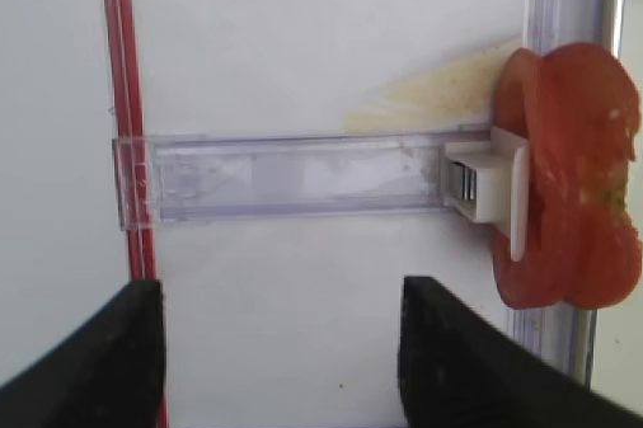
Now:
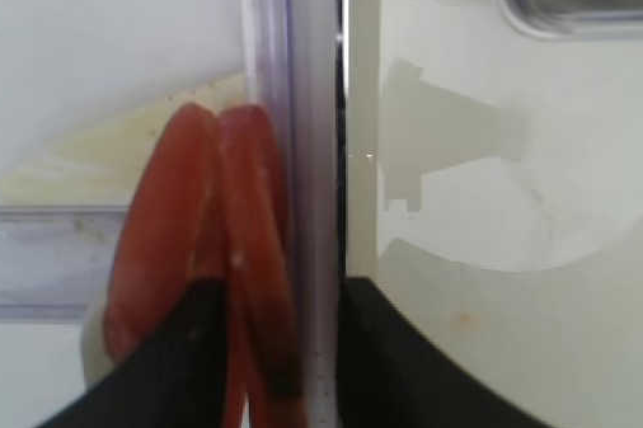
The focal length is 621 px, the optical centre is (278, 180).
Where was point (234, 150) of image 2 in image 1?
[584, 63]
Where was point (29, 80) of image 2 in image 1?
[379, 47]
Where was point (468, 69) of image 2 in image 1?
out of view
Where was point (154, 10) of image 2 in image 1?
[467, 0]
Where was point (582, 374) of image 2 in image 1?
out of view
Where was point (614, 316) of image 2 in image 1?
out of view
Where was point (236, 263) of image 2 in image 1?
[606, 117]
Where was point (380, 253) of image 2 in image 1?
hidden
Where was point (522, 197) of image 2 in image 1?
out of view
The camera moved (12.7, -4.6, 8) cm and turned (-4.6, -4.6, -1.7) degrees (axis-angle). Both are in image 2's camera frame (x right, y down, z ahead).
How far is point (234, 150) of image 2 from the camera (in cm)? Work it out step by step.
In image 1: (584, 63)
Lens distortion: small
With the camera's turn undone = (584, 63) rotated by (4.6, 4.6, 1.7) degrees = (660, 14)
Parallax in x = 660 - 234 = 426 px
Pixels from centre = 660 - 278 = 382 px
Depth = (focal length * move right - pixels from centre * move ahead) / parallax = (621 * 12.7 - 382 * 8) / 426 = (7886.7 - 3056) / 426 = 4830.7 / 426 = 11.3 cm
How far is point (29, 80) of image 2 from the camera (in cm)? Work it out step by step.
In image 1: (379, 47)
Lens distortion: small
With the camera's turn undone = (379, 47) rotated by (4.6, 4.6, 1.7) degrees = (439, -5)
Parallax in x = 439 - 29 = 410 px
Pixels from centre = 439 - 278 = 161 px
Depth = (focal length * move right - pixels from centre * move ahead) / parallax = (621 * 12.7 - 161 * 8) / 410 = (7886.7 - 1288) / 410 = 6598.7 / 410 = 16.1 cm
